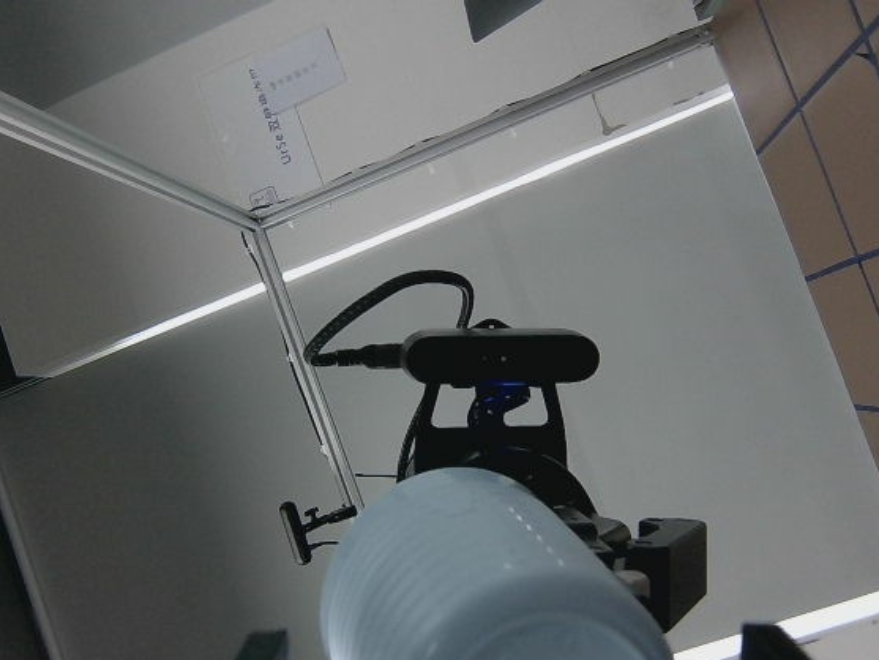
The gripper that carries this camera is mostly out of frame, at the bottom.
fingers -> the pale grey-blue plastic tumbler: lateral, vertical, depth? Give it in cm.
0.7 cm left; 0.8 cm up; 1.5 cm back

